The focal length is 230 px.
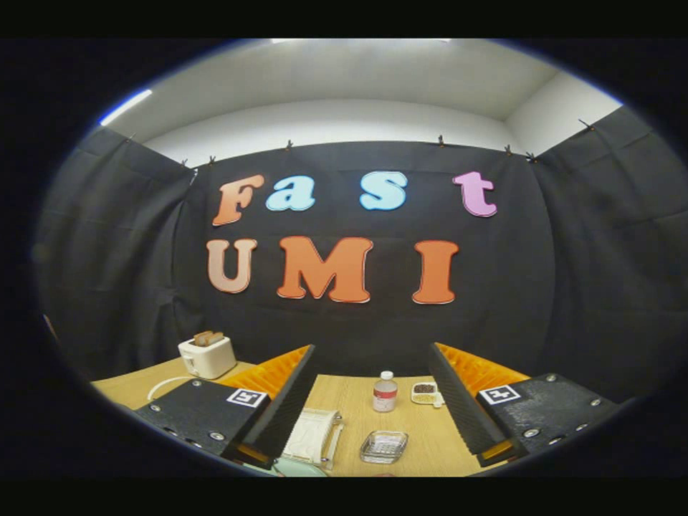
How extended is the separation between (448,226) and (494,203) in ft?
0.831

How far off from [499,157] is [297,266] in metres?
1.075

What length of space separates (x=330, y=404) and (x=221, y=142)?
2.363 metres

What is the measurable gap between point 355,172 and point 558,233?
942mm

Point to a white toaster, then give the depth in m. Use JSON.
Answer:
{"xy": [207, 355], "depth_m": 0.586}

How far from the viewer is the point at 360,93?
5.555 feet

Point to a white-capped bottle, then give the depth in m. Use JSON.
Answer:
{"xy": [385, 391], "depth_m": 0.482}

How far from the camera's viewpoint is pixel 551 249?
72.0 centimetres

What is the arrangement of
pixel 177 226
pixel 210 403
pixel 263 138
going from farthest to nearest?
pixel 263 138 > pixel 177 226 > pixel 210 403

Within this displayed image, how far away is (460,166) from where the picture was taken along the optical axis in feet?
2.796

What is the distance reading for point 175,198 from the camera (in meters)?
1.002

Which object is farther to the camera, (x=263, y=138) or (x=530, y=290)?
(x=263, y=138)

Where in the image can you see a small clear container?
[383, 446]

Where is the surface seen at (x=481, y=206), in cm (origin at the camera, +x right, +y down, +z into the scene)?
(54.7, -24.4, 80.7)

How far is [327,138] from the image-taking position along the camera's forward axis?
1.645 meters

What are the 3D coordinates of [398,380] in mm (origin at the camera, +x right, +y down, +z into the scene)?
(192, 514, 736)

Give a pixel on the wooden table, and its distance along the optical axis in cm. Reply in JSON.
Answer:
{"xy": [417, 437], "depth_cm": 39.0}

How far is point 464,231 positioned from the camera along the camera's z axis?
80.5cm

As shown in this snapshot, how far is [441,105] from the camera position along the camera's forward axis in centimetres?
169.9

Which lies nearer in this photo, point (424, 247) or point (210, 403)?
point (210, 403)

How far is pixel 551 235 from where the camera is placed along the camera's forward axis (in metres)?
0.727
